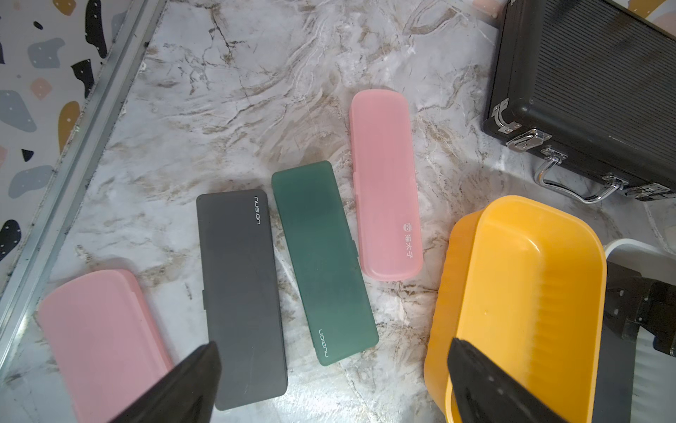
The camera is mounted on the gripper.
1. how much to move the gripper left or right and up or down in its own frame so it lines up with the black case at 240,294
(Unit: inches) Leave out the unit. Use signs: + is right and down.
-3.6, +3.1
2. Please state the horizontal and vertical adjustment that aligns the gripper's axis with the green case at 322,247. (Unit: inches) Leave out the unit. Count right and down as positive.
-0.5, +2.0
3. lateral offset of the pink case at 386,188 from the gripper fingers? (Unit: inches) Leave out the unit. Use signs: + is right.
+2.4
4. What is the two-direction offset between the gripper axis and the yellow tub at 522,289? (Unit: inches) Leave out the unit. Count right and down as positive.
+9.9, +5.2
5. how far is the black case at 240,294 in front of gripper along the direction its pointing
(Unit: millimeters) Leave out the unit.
116
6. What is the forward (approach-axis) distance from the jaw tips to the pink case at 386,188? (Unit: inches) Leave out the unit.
8.1
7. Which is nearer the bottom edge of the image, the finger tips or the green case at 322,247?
the finger tips
